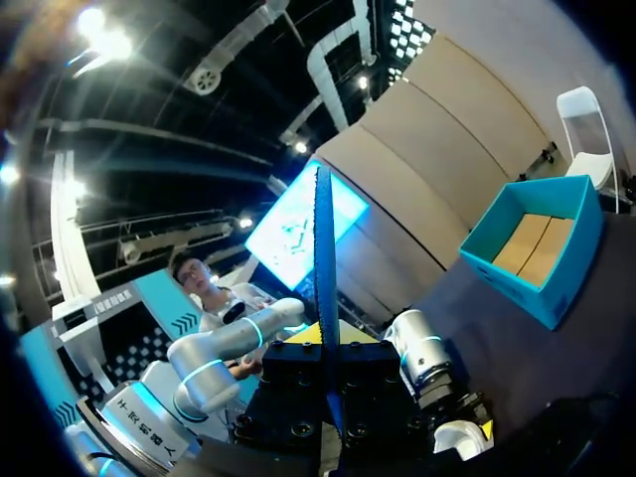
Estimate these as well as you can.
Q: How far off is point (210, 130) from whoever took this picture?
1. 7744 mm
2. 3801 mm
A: 2
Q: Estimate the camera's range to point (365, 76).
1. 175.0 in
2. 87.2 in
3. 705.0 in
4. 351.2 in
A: 1
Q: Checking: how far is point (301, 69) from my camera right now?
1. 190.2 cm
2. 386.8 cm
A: 2
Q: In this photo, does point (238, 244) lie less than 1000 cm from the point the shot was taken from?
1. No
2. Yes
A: 2
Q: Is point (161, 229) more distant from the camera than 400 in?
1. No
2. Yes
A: 1
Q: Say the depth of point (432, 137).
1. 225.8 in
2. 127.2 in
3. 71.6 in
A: 3
